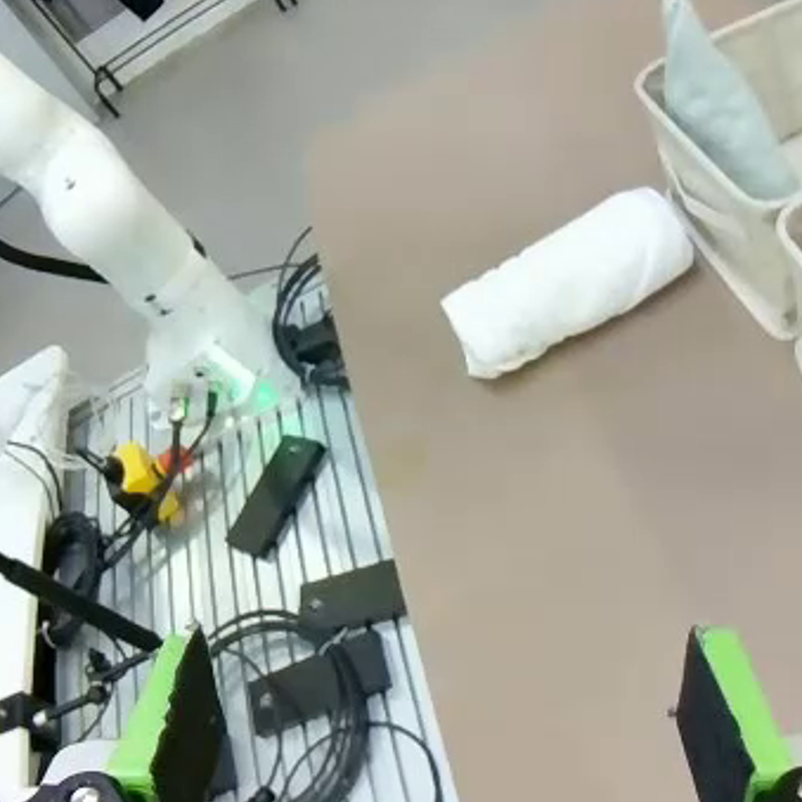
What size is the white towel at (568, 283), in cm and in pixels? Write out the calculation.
Real size ~ 20.7 cm
Edges: (465, 346), (680, 217)
Size in the image = sqrt((680 - 465)**2 + (346 - 217)**2) = 251 px
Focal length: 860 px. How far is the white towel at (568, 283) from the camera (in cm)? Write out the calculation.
Distance = focal length * real size / size in the image = 860 * 20.7 / 251 = 70.9 cm
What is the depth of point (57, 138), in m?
0.824
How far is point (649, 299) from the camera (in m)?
0.715
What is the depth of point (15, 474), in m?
1.153
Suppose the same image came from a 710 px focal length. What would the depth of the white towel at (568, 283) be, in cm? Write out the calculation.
Distance = focal length * real size / size in the image = 710 * 20.7 / 251 = 58.6 cm
